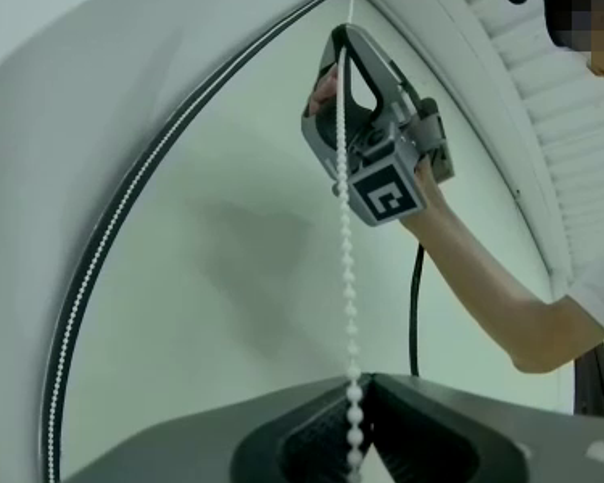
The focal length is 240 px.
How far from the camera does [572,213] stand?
1.43m

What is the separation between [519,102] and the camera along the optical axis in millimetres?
994

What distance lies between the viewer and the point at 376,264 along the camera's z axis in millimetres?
408

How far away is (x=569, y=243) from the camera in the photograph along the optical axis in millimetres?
1756

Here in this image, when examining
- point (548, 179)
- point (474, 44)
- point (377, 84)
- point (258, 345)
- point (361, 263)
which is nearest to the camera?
point (377, 84)

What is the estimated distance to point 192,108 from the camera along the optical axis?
1.064 ft

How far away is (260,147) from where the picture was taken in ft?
1.17

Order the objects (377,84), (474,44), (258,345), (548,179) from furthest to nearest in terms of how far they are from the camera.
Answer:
(548,179), (474,44), (258,345), (377,84)

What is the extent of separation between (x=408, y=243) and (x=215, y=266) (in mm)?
370

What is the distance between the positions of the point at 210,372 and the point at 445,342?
0.48 meters

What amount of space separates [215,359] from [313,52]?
0.60 m

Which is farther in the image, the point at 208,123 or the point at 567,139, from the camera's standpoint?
the point at 567,139

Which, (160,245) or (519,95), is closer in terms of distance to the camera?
(160,245)

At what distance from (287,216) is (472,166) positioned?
1.00 metres

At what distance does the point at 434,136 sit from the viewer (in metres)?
0.19

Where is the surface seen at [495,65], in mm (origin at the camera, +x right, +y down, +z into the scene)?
(944, -986, 874)

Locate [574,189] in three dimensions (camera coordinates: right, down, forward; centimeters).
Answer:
(225.6, -51.9, 123.9)

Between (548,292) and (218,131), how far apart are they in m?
3.02

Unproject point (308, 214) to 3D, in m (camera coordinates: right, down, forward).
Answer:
(0.009, -0.040, 0.367)

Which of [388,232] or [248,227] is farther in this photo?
[388,232]

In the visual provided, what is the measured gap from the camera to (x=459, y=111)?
3.352ft

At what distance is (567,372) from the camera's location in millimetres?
1247

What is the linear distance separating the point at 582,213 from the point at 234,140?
292.4 centimetres
